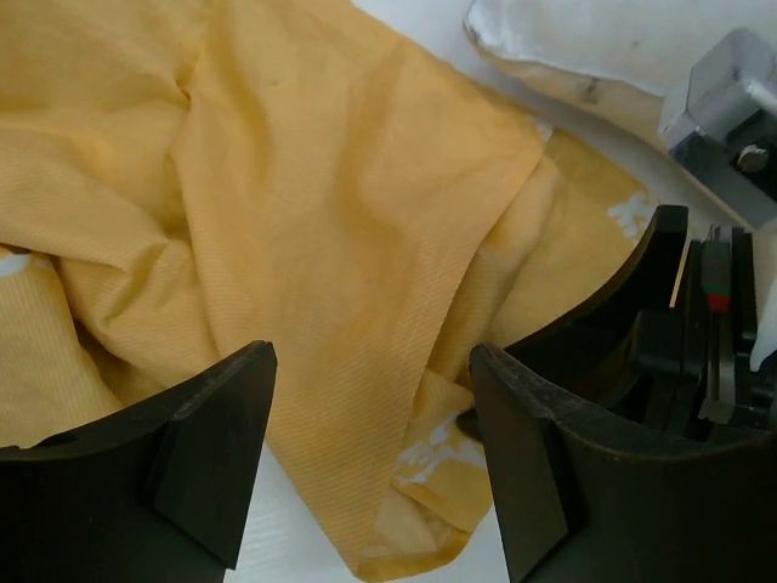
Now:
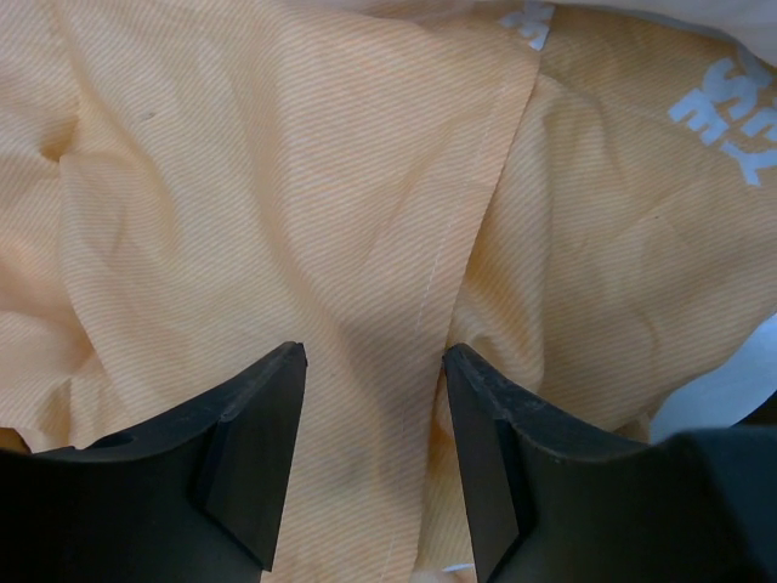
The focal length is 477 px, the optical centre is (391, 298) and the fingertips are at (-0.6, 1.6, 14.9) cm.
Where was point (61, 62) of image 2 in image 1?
[199, 25]
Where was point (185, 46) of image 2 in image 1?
[321, 50]
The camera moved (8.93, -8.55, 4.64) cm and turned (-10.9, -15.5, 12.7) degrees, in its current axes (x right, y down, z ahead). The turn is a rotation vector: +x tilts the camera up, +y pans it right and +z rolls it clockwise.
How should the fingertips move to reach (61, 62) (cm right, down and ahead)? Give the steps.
Match in image 1: (199, 25)
Lens distortion: small
Without the rotation = (199, 25) rotated by (10.9, 15.5, -12.7) degrees = (257, -39)
Shift in x = 257 - 61 = 196 px
Pixels from centre = 257 - 391 = -134 px
Depth = (focal length * move right - pixels from centre * move ahead) / shift = (477 * 8.93 - (-134) * 4.64) / 196 = (4259.61 - (-621.76)) / 196 = 4881.37 / 196 = 24.9 cm
Right of the camera: about -17.5 cm
Down from the camera: about -12.5 cm
From the fingertips = (right, down, depth) - fingertips = (-17.5, -12.5, 24.9) - (-0.6, 1.6, 14.9) = (-16.9, -14.1, 10.0) cm
Between the fingers? no
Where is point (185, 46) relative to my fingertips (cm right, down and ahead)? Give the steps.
Match in image 1: (321, 50)
Lens distortion: small
Without the rotation = (321, 50) rotated by (10.9, 15.5, -12.7) degrees = (380, -62)
Shift in x = 380 - 185 = 195 px
Pixels from centre = 380 - 391 = -11 px
Depth = (focal length * move right - pixels from centre * move ahead) / shift = (477 * 8.93 - (-11) * 4.64) / 195 = (4259.61 - (-51.04)) / 195 = 4310.65 / 195 = 22.1 cm
Right of the camera: about -9.7 cm
Down from the camera: about -11.8 cm
From the fingertips = (right, down, depth) - fingertips = (-9.7, -11.8, 22.1) - (-0.6, 1.6, 14.9) = (-9.1, -13.4, 7.2) cm
Between the fingers? no
